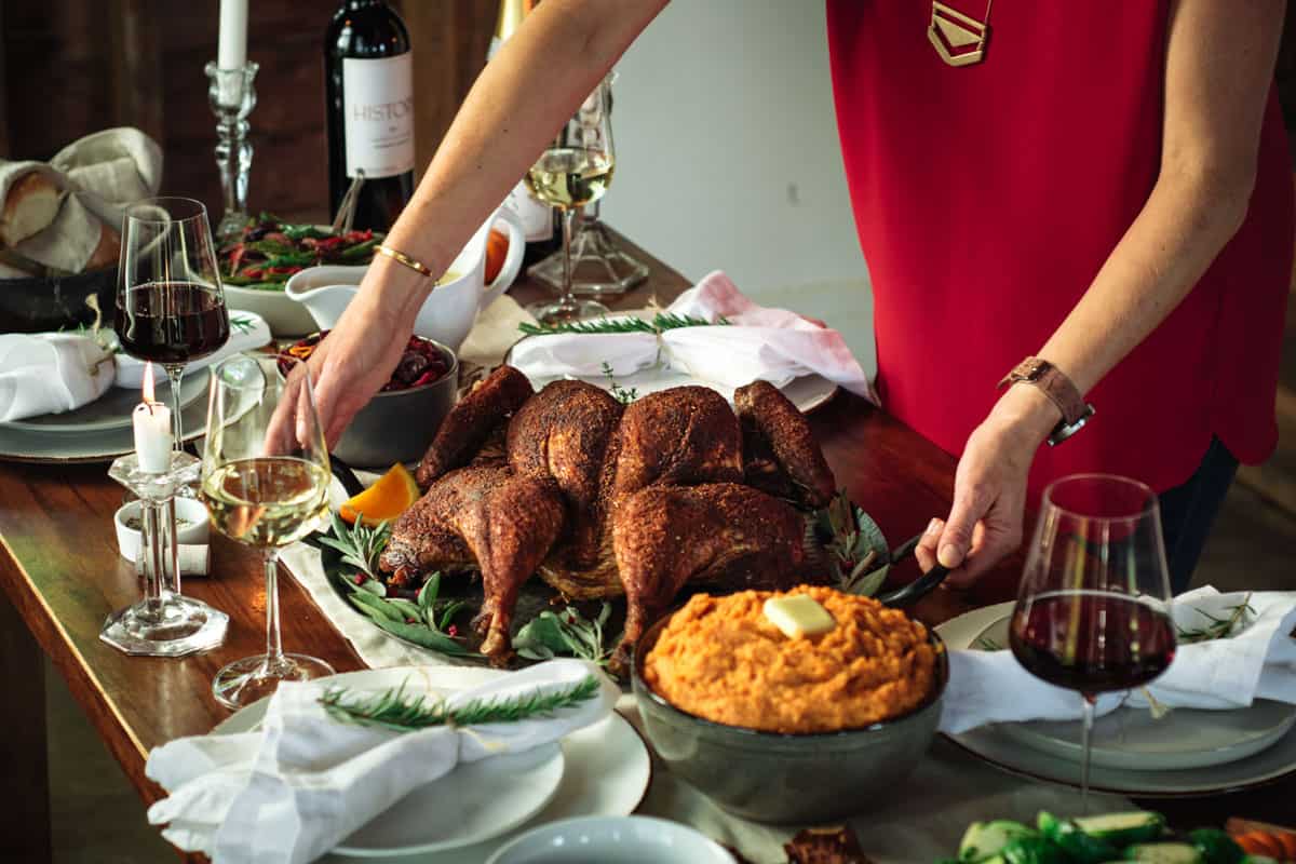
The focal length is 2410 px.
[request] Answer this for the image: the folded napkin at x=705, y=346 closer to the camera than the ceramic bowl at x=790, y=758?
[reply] nope
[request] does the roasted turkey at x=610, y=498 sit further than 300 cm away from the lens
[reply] nope
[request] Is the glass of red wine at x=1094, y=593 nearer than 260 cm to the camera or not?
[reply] yep
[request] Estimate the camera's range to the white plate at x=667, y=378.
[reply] Roughly 207.9 cm from the viewpoint.
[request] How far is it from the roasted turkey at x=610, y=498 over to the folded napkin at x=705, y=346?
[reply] It's about 36.8 cm.
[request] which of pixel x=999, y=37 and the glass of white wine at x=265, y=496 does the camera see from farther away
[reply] Pixel x=999, y=37 is the farther one.
